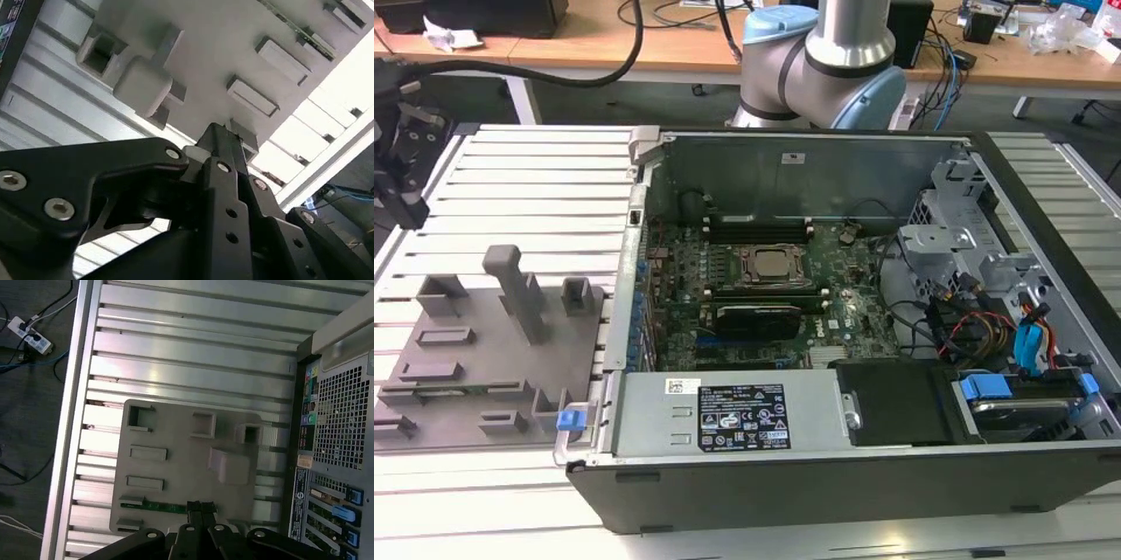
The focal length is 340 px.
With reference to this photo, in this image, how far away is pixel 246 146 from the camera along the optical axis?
0.34 meters

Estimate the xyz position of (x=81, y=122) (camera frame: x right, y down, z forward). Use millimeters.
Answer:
(-120, -20, 390)

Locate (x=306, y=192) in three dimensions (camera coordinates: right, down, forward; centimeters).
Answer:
(14.9, 6.6, 41.4)

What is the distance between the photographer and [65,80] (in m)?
0.37

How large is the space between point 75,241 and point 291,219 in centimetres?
7.7

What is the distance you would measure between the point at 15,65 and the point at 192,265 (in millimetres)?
331

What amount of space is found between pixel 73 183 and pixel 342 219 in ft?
5.01

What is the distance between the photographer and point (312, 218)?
0.391 feet

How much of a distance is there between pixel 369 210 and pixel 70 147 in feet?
5.03

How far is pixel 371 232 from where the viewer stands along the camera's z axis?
142.1cm

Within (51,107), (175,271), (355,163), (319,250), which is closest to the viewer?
(175,271)

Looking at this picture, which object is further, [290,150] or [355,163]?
[355,163]

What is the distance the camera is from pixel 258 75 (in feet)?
1.12

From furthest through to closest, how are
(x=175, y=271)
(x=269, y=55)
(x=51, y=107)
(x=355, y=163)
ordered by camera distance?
(x=355, y=163)
(x=51, y=107)
(x=269, y=55)
(x=175, y=271)

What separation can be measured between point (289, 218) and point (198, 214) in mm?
39

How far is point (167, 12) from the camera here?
0.32 metres

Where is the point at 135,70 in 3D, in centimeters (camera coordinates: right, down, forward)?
(-3.1, -4.1, 20.7)

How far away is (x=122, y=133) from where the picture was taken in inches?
15.53

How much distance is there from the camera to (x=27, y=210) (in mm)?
70

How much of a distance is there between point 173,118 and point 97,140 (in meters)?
0.10

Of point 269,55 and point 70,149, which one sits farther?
point 269,55

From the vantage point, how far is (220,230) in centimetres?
8.5

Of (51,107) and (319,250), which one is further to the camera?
(51,107)
